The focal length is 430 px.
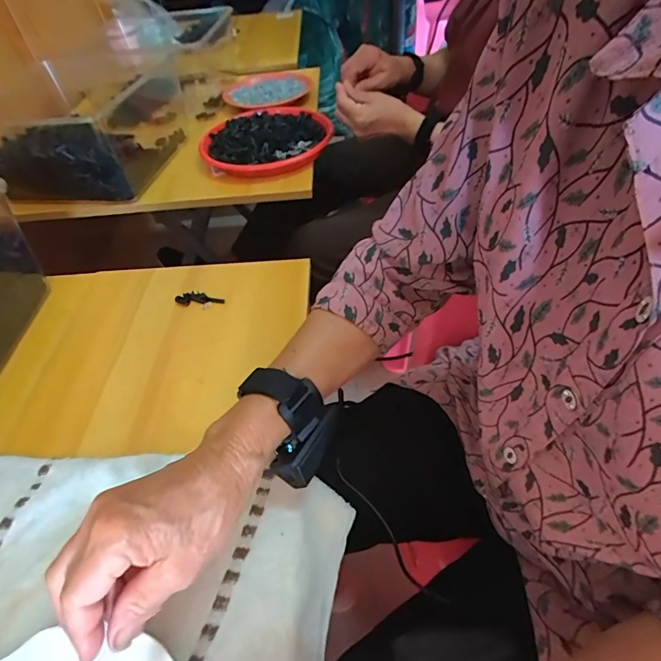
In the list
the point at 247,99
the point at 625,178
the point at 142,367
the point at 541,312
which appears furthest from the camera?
the point at 247,99

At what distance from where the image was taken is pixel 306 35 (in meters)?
1.75

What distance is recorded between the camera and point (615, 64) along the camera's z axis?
17.1cm

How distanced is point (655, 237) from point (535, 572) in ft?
1.07

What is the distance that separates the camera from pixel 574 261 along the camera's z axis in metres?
0.24

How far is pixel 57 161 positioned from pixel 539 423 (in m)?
0.73

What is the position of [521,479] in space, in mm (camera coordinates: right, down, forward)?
(147, 115, 331)

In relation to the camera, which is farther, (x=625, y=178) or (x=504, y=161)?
(x=504, y=161)

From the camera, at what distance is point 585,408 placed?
25.3 cm

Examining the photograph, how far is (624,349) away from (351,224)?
2.109 feet

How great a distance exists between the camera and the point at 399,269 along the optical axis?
35.5 cm

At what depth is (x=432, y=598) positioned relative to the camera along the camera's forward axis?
38.0cm

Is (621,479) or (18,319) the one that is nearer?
(621,479)

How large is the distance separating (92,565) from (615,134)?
344 millimetres

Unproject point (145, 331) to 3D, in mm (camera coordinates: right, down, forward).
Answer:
(-224, 1, 519)

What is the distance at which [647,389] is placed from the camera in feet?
0.67

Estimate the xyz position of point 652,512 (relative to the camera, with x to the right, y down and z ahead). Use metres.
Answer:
(0.166, 0.094, 0.222)

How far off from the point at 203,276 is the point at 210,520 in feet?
1.20

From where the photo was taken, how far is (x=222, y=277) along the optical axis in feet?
1.82

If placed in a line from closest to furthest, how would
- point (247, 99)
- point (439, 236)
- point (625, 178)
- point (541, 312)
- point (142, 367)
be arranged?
point (625, 178)
point (541, 312)
point (439, 236)
point (142, 367)
point (247, 99)

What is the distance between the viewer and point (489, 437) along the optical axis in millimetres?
348

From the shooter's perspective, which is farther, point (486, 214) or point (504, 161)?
point (486, 214)

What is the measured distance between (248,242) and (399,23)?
4.049 feet
